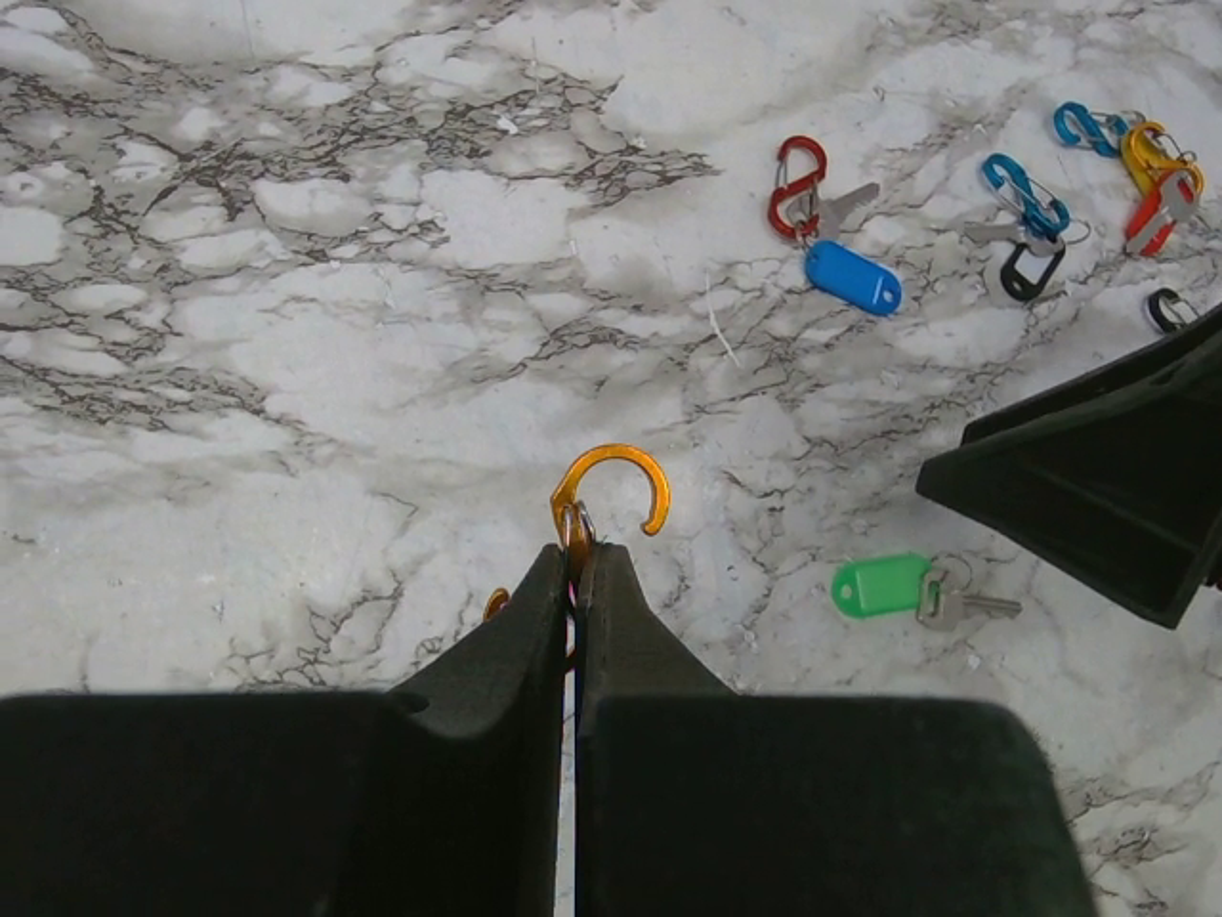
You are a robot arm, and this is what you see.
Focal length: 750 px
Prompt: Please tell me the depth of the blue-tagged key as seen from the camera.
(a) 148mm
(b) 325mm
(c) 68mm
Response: (b)

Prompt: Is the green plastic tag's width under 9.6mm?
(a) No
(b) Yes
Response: (a)

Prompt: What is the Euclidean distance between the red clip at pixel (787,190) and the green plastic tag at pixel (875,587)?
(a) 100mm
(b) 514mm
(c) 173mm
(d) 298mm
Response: (c)

